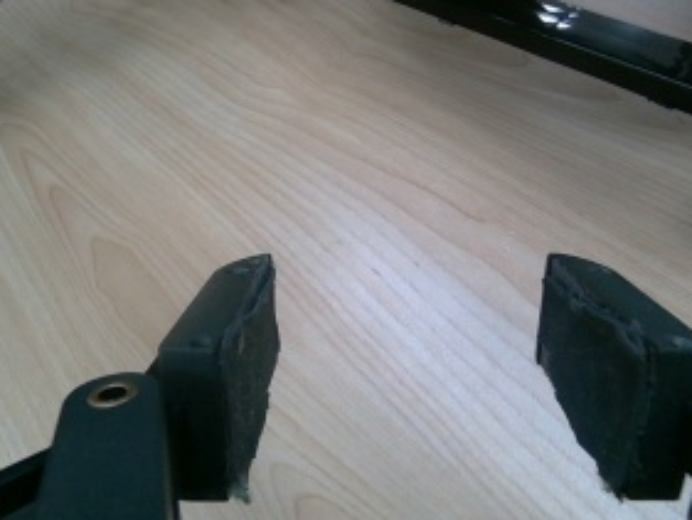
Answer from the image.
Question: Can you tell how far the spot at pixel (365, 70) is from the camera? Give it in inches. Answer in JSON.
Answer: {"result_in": 11.9}

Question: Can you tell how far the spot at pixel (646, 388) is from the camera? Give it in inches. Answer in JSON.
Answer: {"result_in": 2.7}

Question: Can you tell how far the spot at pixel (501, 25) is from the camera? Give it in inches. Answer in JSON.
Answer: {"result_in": 11.2}

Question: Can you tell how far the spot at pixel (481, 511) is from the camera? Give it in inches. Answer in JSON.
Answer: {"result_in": 6.7}

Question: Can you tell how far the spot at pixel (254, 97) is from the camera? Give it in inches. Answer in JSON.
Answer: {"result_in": 12.3}

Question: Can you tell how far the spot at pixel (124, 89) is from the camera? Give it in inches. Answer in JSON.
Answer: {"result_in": 13.8}

